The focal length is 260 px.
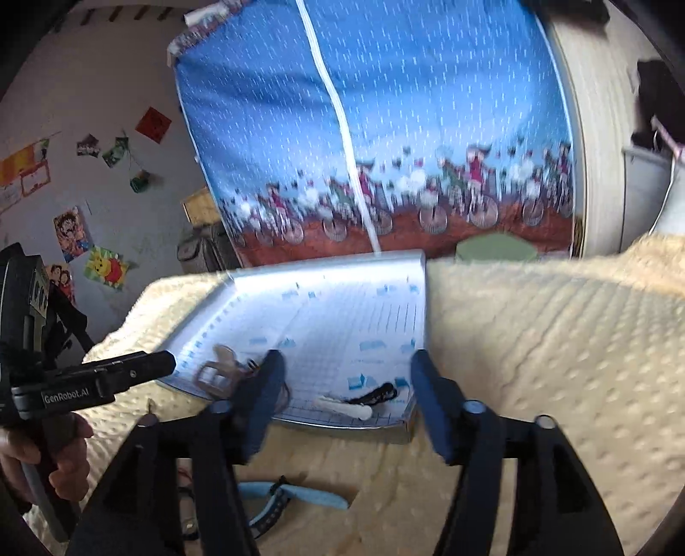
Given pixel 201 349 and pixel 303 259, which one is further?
pixel 303 259

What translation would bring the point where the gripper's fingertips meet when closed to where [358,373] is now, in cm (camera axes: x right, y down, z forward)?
(1.2, 4.3, 10.8)

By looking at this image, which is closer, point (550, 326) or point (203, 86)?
point (550, 326)

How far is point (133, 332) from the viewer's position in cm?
46.7

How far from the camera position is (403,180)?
76.5cm

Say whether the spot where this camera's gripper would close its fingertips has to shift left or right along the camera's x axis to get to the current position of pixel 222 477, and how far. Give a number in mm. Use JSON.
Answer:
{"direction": "left", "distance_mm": 31}

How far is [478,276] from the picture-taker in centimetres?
30.6

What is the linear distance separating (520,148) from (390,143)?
1.365ft

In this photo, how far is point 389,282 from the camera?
1.168 ft

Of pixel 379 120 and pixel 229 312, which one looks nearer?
pixel 229 312

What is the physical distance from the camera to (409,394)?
0.653 ft

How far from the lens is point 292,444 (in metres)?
0.19

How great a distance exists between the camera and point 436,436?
2.95 inches

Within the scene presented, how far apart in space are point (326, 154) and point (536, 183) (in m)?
0.71

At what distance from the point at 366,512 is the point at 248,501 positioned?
94 millimetres

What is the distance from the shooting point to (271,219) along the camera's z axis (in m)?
1.06

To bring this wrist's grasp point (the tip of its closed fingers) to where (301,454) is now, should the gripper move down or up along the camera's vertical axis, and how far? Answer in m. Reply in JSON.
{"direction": "down", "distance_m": 0.096}

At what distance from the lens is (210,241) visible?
1269 millimetres

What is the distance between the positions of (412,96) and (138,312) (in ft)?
3.28

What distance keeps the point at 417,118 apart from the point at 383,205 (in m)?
0.32

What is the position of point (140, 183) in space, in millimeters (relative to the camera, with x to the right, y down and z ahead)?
(-1774, -919, 1641)

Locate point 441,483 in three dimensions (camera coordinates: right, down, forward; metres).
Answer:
(0.066, 0.132, 0.133)

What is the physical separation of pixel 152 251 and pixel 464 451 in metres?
2.52

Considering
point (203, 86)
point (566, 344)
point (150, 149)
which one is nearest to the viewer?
point (566, 344)

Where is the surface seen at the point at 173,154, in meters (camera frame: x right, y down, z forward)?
(-1.689, -1.325, 1.941)

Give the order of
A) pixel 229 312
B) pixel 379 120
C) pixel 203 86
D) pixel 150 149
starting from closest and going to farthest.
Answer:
pixel 229 312, pixel 379 120, pixel 203 86, pixel 150 149

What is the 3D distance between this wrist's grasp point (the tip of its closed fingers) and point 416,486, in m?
0.11
